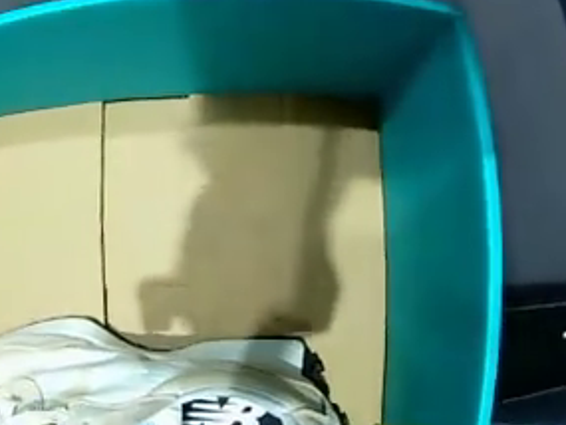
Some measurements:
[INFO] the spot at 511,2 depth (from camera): 37.3 cm.
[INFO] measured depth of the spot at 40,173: 28.7 cm.
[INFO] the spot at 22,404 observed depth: 19.3 cm.
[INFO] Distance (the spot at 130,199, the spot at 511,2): 43.8 cm.
